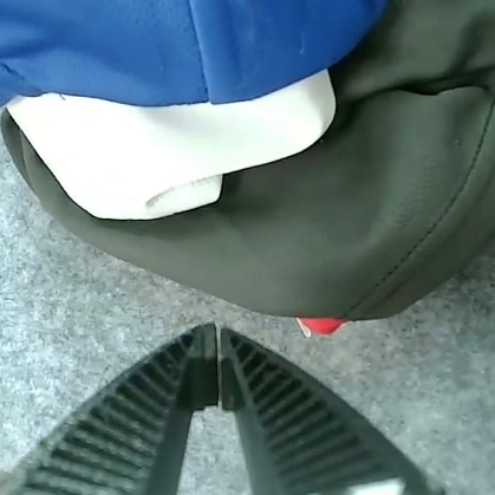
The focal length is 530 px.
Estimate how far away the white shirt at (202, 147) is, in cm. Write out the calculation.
Physical size ~ 8.4 cm
Edge pixels: (44, 161), (319, 137)
Size in the image = sqrt((319 - 44)**2 + (161 - 137)**2) = 276 px
Distance = focal length * physical size / size in the image = 530 * 8.4 / 276 = 16.1 cm
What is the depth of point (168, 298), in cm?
21.6
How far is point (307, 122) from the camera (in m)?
0.147
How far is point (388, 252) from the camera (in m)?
0.150
